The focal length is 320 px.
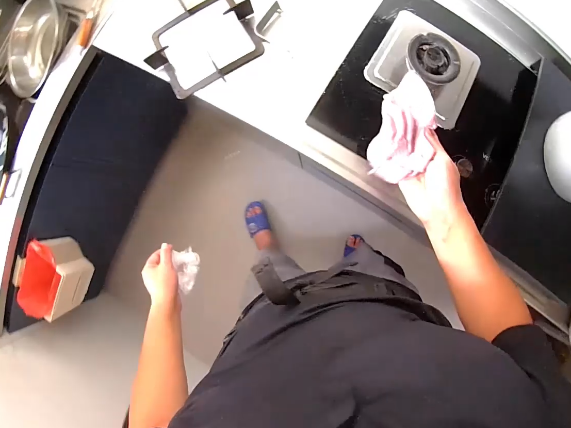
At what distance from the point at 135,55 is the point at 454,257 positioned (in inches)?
29.96

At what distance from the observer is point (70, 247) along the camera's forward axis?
843mm

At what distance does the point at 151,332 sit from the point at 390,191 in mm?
502

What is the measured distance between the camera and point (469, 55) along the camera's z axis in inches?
20.91

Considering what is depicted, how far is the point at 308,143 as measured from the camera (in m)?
0.605

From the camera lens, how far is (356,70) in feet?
1.893

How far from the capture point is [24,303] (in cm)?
74.9

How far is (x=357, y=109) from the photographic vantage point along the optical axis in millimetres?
587

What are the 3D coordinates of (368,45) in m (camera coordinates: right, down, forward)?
(0.171, -0.345, 0.571)

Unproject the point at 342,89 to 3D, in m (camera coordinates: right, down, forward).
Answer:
(0.113, -0.245, 0.585)

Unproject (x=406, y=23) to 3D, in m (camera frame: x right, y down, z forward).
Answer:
(0.260, -0.406, 0.552)

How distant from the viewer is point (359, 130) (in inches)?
23.29

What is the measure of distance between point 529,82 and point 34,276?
1491 millimetres

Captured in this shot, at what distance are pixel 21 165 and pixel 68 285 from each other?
15.42 inches

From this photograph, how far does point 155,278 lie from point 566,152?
2.637ft

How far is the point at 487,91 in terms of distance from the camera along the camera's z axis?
1.967 ft

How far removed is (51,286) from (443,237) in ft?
3.373

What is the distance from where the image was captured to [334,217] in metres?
1.347
